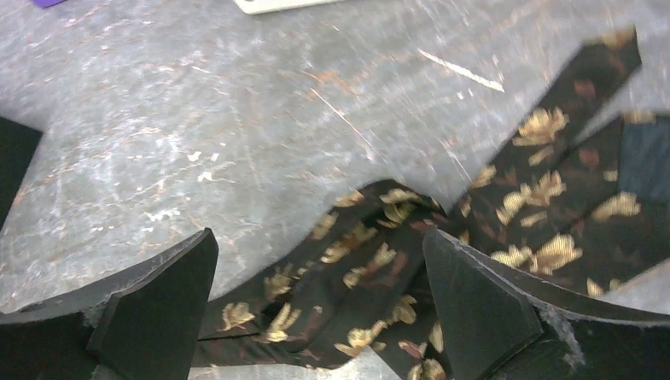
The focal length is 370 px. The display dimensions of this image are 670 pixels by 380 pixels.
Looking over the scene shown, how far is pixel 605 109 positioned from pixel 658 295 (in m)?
0.114

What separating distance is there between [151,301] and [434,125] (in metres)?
0.226

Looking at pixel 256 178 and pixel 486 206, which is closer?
pixel 486 206

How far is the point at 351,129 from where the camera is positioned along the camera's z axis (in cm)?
28.8

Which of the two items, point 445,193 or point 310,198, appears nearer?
point 445,193

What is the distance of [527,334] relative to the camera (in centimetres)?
7.5

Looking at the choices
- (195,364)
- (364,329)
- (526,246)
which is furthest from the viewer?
(195,364)

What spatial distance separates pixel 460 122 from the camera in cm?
26.4

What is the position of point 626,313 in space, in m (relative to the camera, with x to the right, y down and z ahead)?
(0.053, 0.023, 0.068)

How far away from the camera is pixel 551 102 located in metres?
0.242

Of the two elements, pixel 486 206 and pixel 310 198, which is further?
pixel 310 198

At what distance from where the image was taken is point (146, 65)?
37.5 cm

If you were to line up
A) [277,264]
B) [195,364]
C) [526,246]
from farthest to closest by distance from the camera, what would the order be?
[195,364], [277,264], [526,246]

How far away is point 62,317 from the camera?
0.063m

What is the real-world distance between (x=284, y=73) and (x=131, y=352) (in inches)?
10.84

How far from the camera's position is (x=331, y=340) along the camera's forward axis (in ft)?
0.671

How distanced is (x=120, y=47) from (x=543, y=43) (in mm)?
405

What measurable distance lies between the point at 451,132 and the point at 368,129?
0.198 feet

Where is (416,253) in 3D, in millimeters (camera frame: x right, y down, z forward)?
(46, 36, 209)

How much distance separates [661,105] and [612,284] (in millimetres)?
115

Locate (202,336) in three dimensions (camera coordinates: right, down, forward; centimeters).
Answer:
(-9.9, 11.0, 26.9)

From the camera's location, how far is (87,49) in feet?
1.351

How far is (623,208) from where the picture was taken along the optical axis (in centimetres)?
21.5
